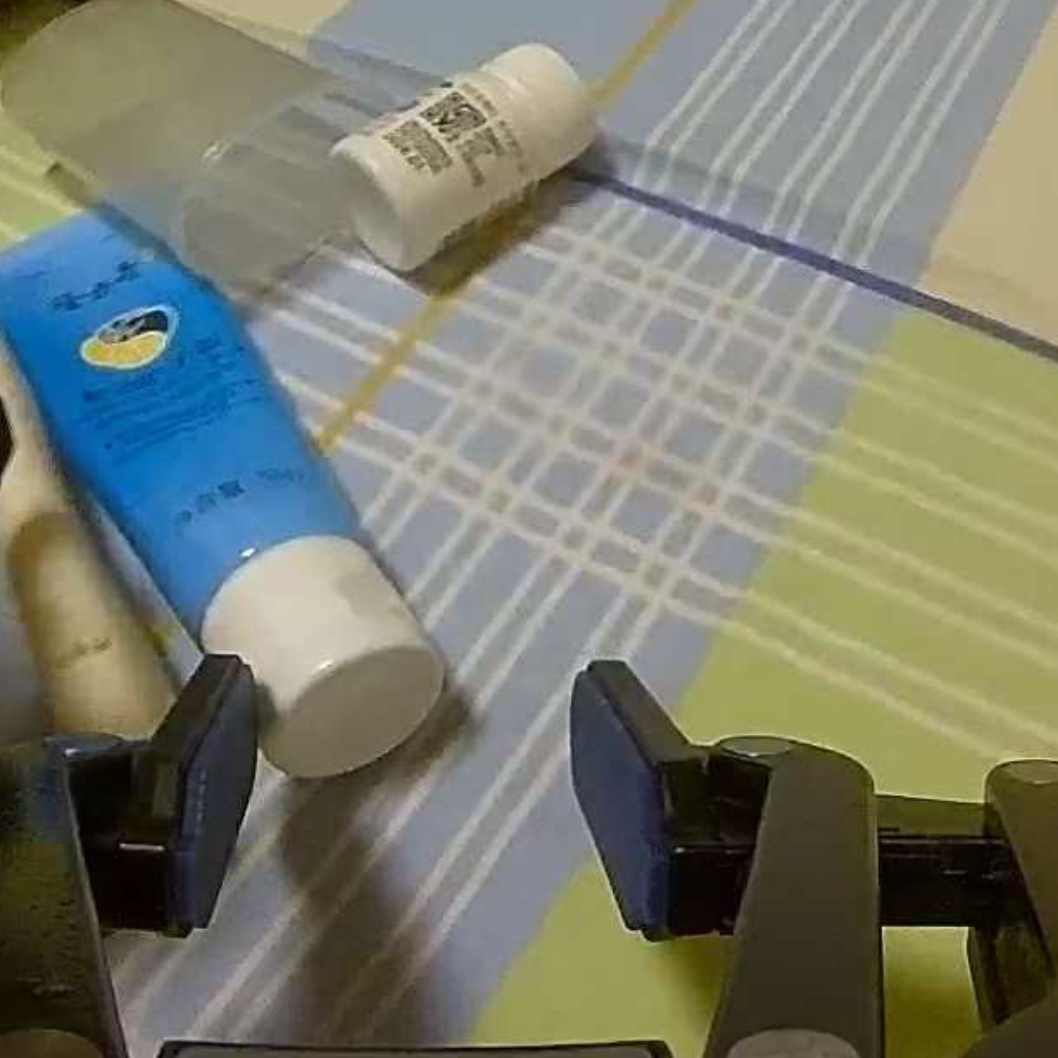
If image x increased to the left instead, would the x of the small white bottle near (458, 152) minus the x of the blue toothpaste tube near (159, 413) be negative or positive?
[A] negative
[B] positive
[A] negative

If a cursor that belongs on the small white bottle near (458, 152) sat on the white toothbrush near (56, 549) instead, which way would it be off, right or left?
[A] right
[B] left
[B] left

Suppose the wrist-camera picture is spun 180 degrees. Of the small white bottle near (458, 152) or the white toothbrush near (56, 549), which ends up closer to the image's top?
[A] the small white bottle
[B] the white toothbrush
[B] the white toothbrush

